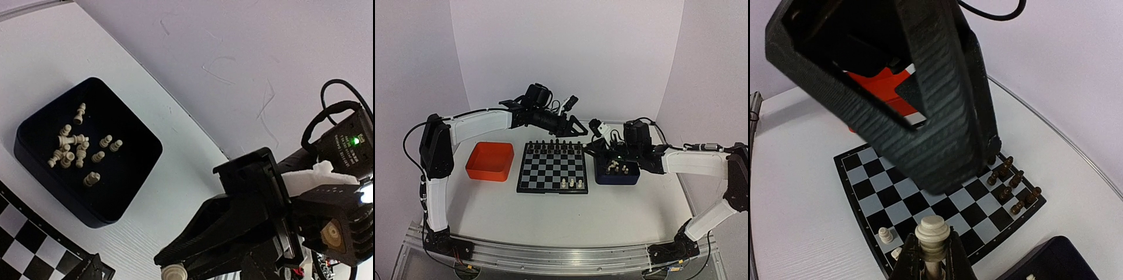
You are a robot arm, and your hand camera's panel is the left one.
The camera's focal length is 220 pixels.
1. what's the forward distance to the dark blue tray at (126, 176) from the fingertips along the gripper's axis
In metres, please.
About 0.267m.
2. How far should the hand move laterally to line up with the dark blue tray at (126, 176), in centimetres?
For the dark blue tray at (126, 176): 8.1cm to the left.
